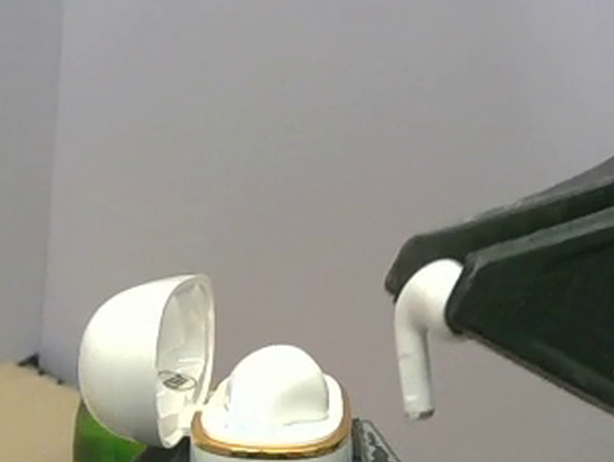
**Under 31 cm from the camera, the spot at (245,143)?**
nope

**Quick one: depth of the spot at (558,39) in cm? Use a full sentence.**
The z-distance from the camera to the spot at (558,39) is 62.7 cm.

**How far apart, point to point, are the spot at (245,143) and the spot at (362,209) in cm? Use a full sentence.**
The spot at (245,143) and the spot at (362,209) are 13.6 cm apart.

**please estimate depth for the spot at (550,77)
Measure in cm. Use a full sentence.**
Looking through the camera, the spot at (550,77) is about 63.4 cm away.

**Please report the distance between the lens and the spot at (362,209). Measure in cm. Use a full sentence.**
The depth of the spot at (362,209) is 73.0 cm.

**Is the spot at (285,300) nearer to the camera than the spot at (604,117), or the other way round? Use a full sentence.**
For the spot at (604,117) versus the spot at (285,300), closer to the camera is the spot at (604,117).

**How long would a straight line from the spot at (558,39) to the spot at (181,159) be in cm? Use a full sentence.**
The real-world distance between the spot at (558,39) and the spot at (181,159) is approximately 38.3 cm.

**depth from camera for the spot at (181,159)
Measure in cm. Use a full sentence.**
The camera is separated from the spot at (181,159) by 81.2 cm.

